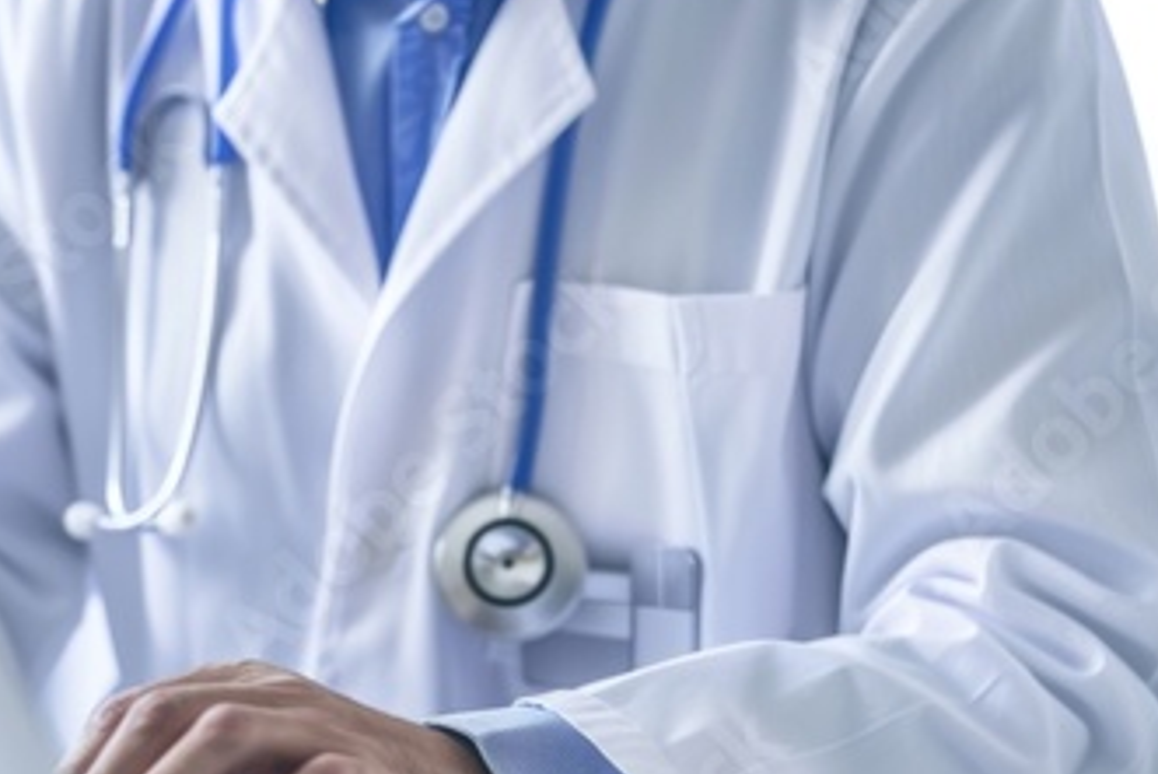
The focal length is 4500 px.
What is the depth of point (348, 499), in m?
1.776
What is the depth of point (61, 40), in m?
1.924
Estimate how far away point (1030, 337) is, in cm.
162.5
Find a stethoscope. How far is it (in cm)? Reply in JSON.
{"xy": [484, 534], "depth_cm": 174.1}
